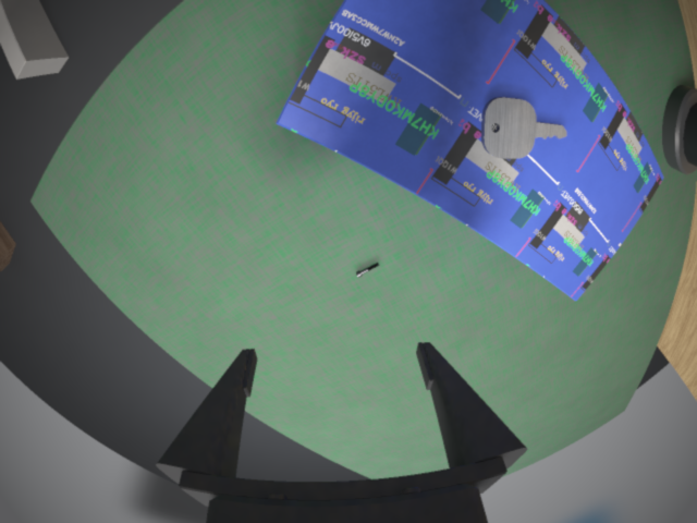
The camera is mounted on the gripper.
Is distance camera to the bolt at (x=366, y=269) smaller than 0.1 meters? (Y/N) N
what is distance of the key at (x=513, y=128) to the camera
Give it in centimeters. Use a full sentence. The camera sees the key at (x=513, y=128) at a depth of 10.4 centimeters.
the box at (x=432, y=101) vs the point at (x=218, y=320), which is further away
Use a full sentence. Checking the box at (x=432, y=101) against the point at (x=218, y=320), the farther from the camera turns out to be the point at (x=218, y=320).
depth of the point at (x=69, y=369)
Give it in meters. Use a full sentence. The distance from the camera to the point at (x=69, y=369) is 1.656 meters.
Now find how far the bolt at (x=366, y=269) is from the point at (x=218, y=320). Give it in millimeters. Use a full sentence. A straight line from the point at (x=218, y=320) to the bolt at (x=366, y=269) would be 133 millimeters long.
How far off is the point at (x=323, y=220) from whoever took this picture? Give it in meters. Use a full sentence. From the lens, the point at (x=323, y=220) is about 0.197 meters away.
